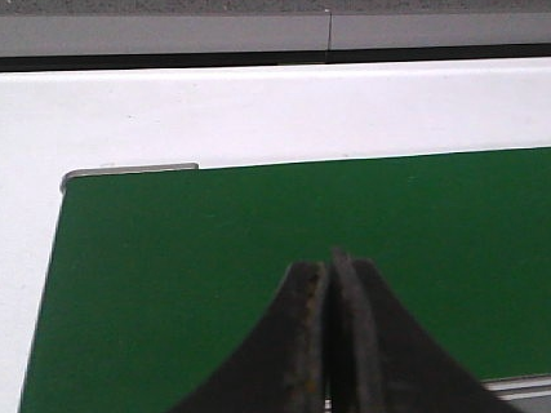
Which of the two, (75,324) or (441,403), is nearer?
(441,403)

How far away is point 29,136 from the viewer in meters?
0.507

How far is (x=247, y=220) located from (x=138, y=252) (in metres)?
0.061

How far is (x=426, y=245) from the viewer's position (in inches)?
13.77

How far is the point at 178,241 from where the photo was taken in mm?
356

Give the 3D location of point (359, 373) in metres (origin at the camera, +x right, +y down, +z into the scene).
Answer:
(0.011, 0.021, 0.082)

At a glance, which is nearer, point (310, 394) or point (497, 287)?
point (310, 394)

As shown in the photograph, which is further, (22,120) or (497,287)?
(22,120)

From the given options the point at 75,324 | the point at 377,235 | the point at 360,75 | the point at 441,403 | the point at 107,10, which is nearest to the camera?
the point at 441,403

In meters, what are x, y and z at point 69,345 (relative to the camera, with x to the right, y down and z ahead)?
(-0.098, 0.065, 0.319)

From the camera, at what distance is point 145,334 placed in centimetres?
32.1

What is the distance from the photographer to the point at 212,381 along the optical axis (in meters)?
0.075

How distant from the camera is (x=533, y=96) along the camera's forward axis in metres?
0.532

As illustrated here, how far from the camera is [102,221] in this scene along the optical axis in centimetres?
36.6

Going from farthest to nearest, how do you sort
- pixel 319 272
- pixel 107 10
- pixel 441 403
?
pixel 107 10 > pixel 319 272 > pixel 441 403

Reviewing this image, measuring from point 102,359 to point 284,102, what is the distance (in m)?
0.284

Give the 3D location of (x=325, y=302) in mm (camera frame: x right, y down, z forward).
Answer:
(8, 16, 104)

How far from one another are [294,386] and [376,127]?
0.453 metres

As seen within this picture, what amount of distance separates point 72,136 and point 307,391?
0.468 m

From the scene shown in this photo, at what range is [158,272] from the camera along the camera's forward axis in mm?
344

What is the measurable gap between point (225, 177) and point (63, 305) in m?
0.113

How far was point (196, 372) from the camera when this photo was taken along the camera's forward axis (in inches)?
12.09

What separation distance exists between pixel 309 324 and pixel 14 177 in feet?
1.427
